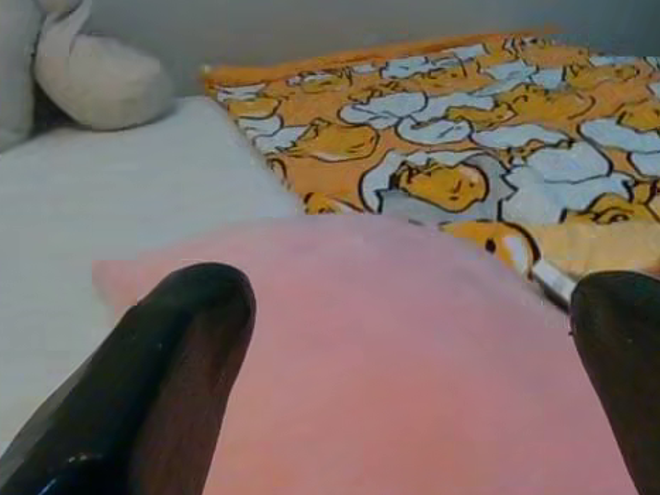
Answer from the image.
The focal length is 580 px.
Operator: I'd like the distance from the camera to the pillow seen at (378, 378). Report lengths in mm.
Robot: About 201 mm
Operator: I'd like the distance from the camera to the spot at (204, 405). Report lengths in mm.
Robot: About 84 mm
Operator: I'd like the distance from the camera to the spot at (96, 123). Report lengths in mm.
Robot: About 969 mm
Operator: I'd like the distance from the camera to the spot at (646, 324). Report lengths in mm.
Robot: About 79 mm
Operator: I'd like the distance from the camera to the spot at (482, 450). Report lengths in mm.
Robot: About 175 mm
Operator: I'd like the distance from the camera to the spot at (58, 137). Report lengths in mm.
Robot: About 966 mm
